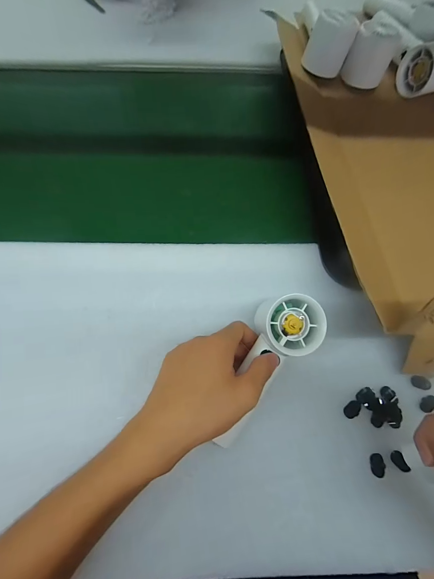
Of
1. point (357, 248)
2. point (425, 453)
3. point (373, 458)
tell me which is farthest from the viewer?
point (357, 248)

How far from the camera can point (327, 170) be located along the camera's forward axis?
0.34 m

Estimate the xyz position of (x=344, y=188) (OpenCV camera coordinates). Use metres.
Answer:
(0.156, -0.123, 0.329)

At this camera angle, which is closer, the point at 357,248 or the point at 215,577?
the point at 215,577

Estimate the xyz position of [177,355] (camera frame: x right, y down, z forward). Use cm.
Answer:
(-3.4, 5.7, 23.4)

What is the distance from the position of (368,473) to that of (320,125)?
412 millimetres

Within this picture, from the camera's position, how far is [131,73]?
52.6 cm

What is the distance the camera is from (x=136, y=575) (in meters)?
0.22

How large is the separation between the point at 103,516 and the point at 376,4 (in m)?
0.71

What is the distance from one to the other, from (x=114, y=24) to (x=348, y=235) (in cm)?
58.4

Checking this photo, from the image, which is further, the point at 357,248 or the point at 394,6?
the point at 394,6

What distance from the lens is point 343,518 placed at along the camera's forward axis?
24.9 centimetres

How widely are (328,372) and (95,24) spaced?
28.10 inches

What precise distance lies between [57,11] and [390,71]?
600 millimetres

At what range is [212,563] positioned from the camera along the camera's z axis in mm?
231

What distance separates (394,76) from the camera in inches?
15.13

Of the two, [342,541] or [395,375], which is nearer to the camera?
[342,541]

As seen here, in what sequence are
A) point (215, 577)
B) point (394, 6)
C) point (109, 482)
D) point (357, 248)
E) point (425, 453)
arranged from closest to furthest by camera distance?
point (109, 482) → point (425, 453) → point (215, 577) → point (357, 248) → point (394, 6)

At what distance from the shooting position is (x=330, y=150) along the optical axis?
1.165 feet

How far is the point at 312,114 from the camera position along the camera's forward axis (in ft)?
1.20

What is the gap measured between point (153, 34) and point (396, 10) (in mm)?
398

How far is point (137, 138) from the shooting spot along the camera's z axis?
0.58 meters

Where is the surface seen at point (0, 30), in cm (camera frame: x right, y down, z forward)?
(-39.6, -47.4, 49.2)
